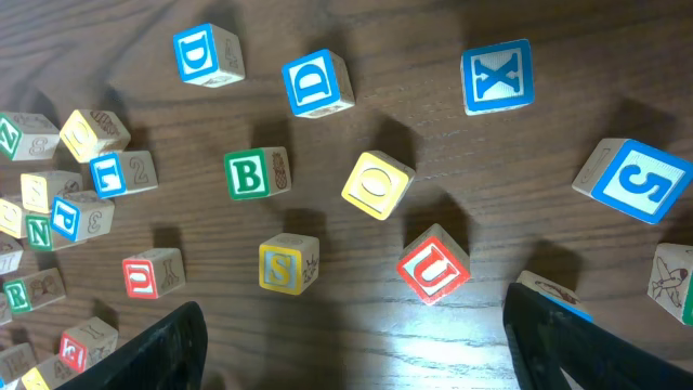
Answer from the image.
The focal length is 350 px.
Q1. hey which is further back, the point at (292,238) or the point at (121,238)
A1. The point at (121,238)

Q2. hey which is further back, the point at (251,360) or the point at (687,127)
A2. The point at (251,360)

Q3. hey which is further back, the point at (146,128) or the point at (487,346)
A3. The point at (146,128)

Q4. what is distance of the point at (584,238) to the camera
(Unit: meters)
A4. 0.193 metres

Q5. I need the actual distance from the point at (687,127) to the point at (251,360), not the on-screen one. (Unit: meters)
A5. 0.312 metres

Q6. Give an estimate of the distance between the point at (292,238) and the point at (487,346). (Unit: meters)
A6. 0.141 metres

